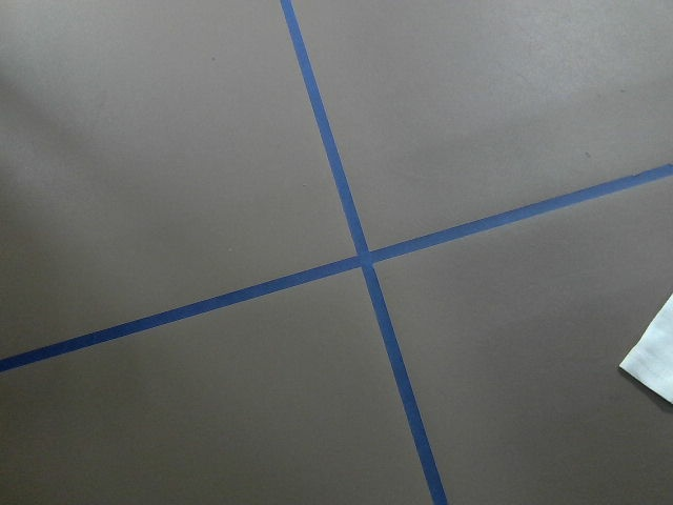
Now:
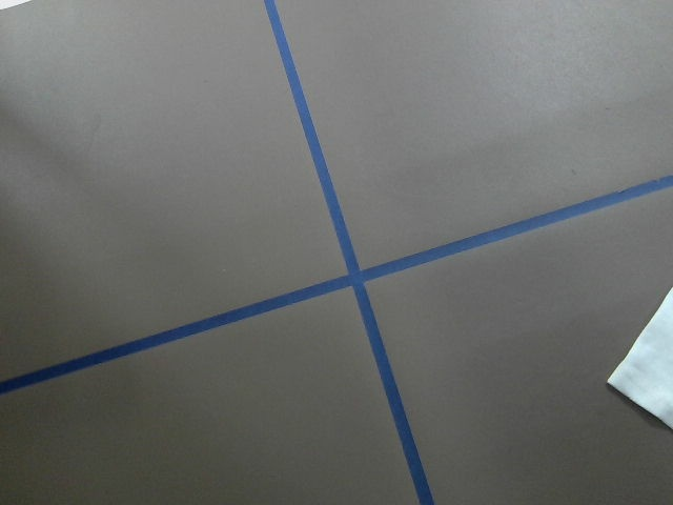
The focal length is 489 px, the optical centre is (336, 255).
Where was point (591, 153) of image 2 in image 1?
[606, 135]
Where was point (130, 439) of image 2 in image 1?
[135, 418]
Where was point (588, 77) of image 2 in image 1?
[603, 58]
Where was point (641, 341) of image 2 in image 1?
[654, 326]
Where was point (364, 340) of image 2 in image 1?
[372, 321]
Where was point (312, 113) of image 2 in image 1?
[322, 91]
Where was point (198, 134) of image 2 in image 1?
[205, 111]
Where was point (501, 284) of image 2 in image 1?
[512, 267]
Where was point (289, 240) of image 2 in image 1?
[297, 220]
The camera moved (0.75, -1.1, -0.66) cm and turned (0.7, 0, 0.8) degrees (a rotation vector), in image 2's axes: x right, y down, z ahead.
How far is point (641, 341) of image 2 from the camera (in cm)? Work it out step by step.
Match in image 1: (654, 326)
Lens distortion: small
Without the rotation = (654, 326) rotated by (-0.7, 0, -0.8) degrees = (656, 328)
Disparity in x = 656 - 641 = 15 px
Pixels from centre = 656 - 336 = 320 px
Depth = (focal length * move right - pixels from centre * move ahead) / disparity = (489 * 0.75 - 320 * (-0.66)) / 15 = (366.75 - (-211.2)) / 15 = 577.95 / 15 = 38.5 cm
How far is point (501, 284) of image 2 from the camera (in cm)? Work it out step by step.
Match in image 1: (512, 267)
Lens distortion: small
Without the rotation = (512, 267) rotated by (-0.7, 0, -0.8) degrees = (512, 271)
Disparity in y = 271 - 284 = -13 px
Pixels from centre = 271 - 255 = 16 px
Depth = (focal length * move down - pixels from centre * move ahead) / disparity = (489 * (-1.1) - 16 * (-0.66)) / (-13) = (-537.9 - (-10.56)) / (-13) = -527.34 / (-13) = 40.6 cm
